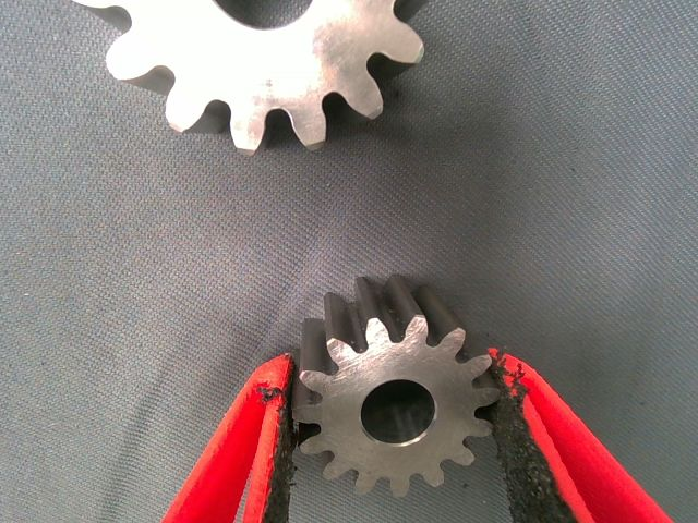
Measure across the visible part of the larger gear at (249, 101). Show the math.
Physical size: about 1.7 cm
Endpoints: (249, 27), (249, 150)
Apparent size = 150 - 27 = 123 px
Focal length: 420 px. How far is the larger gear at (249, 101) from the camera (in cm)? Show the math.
Distance = focal length * physical size / apparent size = 420 * 1.7 / 123 = 5.8 cm
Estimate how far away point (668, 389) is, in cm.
12.2
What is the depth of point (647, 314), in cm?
11.4
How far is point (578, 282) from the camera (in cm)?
10.9
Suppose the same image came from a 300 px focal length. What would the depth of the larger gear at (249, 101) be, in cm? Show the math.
Distance = focal length * physical size / apparent size = 300 * 1.7 / 123 = 4.1 cm
